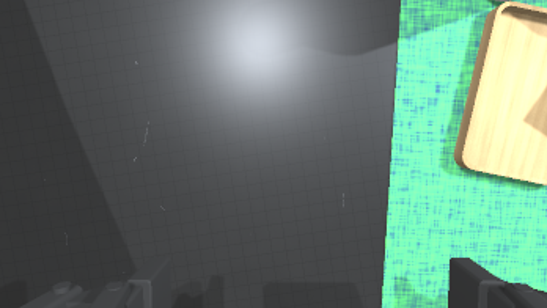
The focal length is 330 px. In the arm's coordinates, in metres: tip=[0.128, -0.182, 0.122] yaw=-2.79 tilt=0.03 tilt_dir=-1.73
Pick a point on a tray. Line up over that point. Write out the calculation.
Tray: at (530, 93)
Spot straight below the gripper: (293, 213)
Offset right in the picture ≈ 0.159 m
Offset up in the picture ≈ 0.081 m
Picture right, in the arm's axes = (cos(yaw), sin(yaw)) = (cos(-2.79), sin(-2.79)) = (-0.939, -0.344)
Picture up, in the arm's axes = (-sin(yaw), cos(yaw)) = (0.344, -0.939)
Move = offset right × picture right + offset up × picture up = 0.159 × (-0.939, -0.344) + 0.081 × (0.344, -0.939) = (-0.121, -0.131) m
New position = tip + move = (0.128, -0.182) + (-0.121, -0.131) = (0.007, -0.313) m
Distance to move = √((-0.121)² + (-0.131)²) = 0.178 m
Already lined up (within 0.02 m)? 0.178 ≥ 0.02, so no
